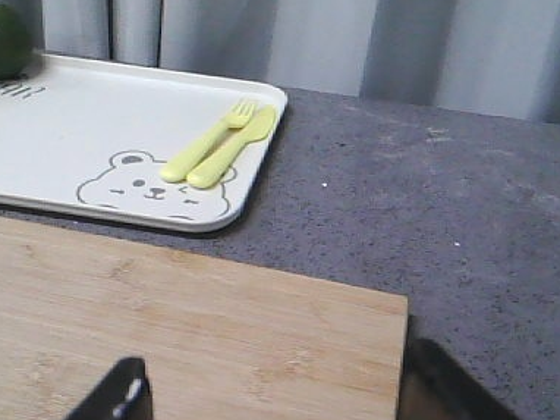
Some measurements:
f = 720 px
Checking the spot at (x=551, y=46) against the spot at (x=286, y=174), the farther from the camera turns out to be the spot at (x=551, y=46).
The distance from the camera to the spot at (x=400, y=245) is 51.1 cm.
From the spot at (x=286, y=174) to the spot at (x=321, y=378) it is 24.5 cm.
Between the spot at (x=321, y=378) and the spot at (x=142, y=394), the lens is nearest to the spot at (x=142, y=394).
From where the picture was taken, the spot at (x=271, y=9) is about 77.2 cm away.
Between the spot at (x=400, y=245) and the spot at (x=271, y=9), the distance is 36.7 cm.
